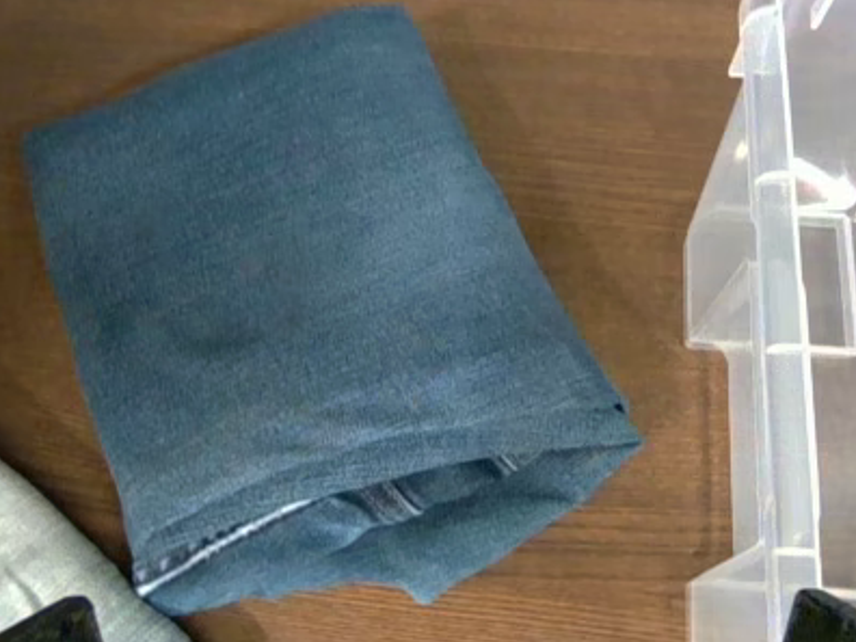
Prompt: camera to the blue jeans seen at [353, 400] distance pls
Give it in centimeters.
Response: 25.5 centimeters.

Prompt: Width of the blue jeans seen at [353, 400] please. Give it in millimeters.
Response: 185 millimeters.

